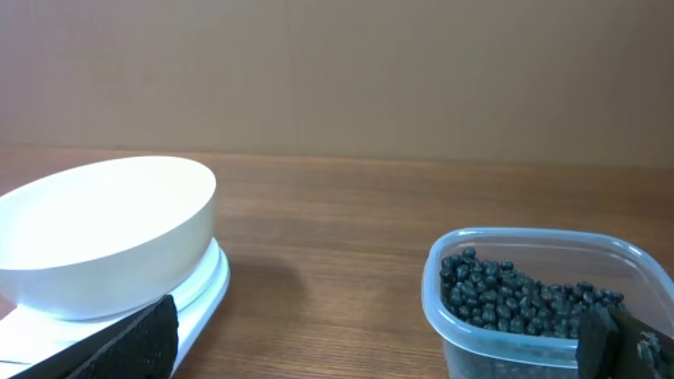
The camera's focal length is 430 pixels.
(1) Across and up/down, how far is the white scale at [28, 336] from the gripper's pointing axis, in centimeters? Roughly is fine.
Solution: left by 26; down by 17
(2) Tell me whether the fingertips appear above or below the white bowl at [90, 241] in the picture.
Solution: below
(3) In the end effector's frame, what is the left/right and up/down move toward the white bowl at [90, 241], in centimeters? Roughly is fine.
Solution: left by 26; down by 14
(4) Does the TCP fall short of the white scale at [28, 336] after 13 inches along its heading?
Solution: no
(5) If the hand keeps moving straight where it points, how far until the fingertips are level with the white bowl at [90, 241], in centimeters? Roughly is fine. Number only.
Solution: 24
